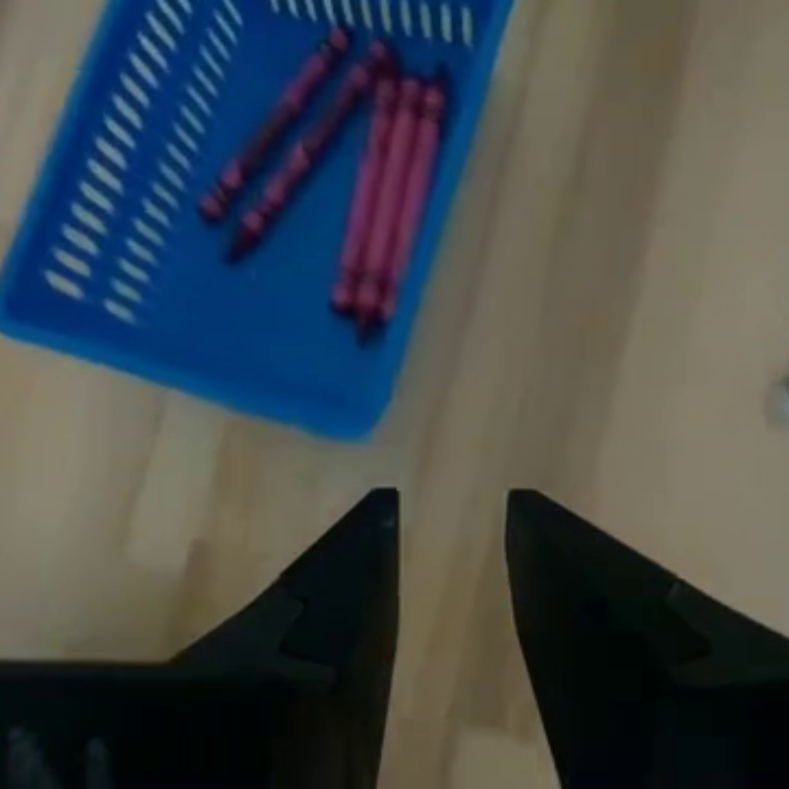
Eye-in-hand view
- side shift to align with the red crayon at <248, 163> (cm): 6 left
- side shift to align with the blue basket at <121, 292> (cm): 10 left
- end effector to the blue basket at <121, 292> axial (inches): 5
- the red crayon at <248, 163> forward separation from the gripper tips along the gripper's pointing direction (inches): 6
